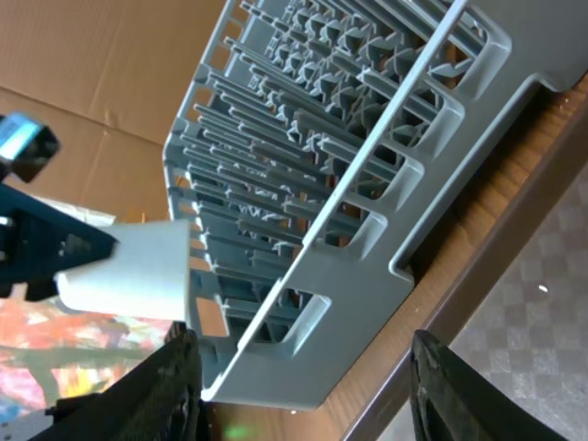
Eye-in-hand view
the surface at (x=551, y=137) camera distance: 23.4 cm
lens-to-surface at (x=109, y=147) distance: 81.0 cm
farthest of the surface at (x=409, y=161) and the surface at (x=453, y=226): the surface at (x=453, y=226)
depth of the surface at (x=474, y=110): 22.4 cm
